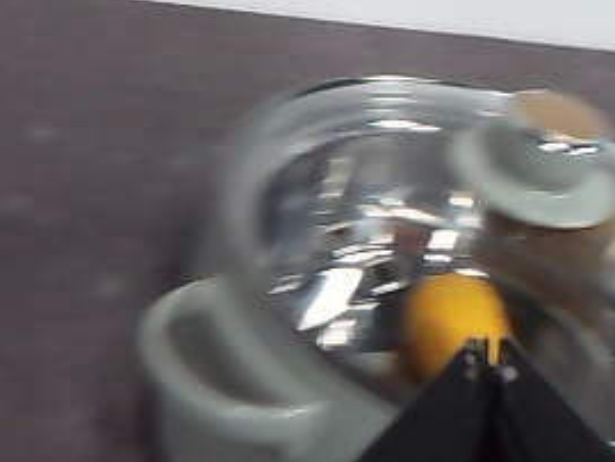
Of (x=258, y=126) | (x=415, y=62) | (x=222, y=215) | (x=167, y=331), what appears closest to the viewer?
(x=167, y=331)

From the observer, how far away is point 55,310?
0.53 meters

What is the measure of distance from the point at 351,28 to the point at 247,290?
54.0 cm

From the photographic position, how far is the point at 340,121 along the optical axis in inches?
18.38

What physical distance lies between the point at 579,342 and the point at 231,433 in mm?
228

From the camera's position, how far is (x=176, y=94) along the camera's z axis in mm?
712

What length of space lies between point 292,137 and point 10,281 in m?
0.17

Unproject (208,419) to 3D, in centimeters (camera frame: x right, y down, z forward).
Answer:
(-3.0, 5.9, 33.8)

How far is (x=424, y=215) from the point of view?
1.650 feet

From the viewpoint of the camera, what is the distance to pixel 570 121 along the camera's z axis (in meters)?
0.39

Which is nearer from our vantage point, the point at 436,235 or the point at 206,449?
the point at 206,449

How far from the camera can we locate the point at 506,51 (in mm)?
905

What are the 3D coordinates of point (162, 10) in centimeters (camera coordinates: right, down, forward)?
(-10.8, -16.8, 80.8)

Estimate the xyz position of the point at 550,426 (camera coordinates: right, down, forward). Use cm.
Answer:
(2.4, 2.0, 10.3)

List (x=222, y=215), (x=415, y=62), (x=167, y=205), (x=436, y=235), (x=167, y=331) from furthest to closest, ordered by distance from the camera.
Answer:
(x=415, y=62) > (x=167, y=205) > (x=436, y=235) > (x=222, y=215) > (x=167, y=331)

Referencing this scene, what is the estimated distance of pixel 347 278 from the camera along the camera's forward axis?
0.50 m

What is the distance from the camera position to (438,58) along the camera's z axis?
858 mm

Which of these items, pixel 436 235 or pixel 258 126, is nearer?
pixel 258 126

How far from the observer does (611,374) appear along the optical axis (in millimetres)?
493

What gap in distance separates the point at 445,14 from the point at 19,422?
22.59 inches

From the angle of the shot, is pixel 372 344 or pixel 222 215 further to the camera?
pixel 372 344

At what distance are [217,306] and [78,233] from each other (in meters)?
0.22

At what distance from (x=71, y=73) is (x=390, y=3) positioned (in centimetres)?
30.6
